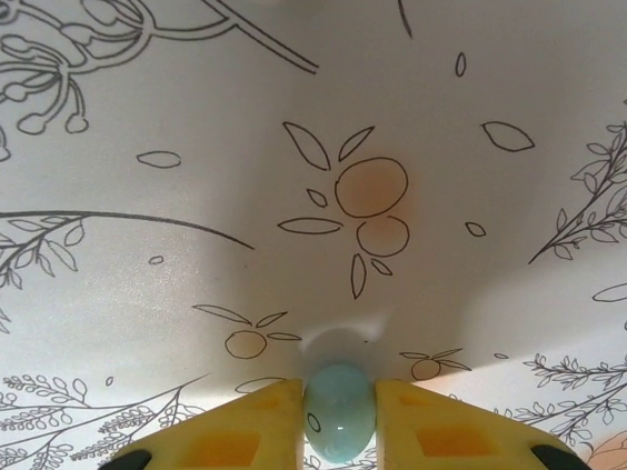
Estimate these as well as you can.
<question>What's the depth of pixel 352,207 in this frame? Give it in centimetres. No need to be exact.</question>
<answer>8 cm.</answer>
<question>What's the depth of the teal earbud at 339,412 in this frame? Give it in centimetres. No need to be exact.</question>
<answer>9 cm.</answer>
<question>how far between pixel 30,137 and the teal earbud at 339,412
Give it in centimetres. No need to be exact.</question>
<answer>7 cm.</answer>
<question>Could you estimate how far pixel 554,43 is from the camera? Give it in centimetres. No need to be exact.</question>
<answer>6 cm.</answer>
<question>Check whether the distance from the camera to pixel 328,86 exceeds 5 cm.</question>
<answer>Yes.</answer>
